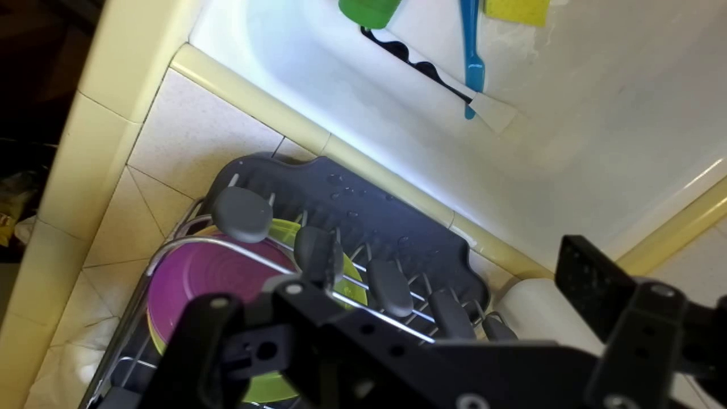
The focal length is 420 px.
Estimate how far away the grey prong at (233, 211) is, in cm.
27.1
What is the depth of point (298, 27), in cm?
44.7
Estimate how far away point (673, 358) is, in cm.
8.4
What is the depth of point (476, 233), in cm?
42.7
